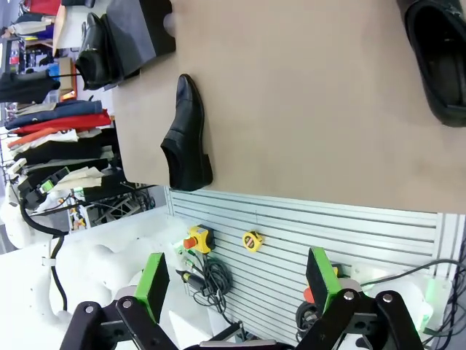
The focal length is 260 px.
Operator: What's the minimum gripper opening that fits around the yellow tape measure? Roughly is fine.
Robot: Approximately 6 cm.
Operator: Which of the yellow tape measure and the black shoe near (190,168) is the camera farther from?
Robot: The yellow tape measure.
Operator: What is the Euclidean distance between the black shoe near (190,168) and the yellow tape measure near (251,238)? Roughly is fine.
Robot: Approximately 30 cm.
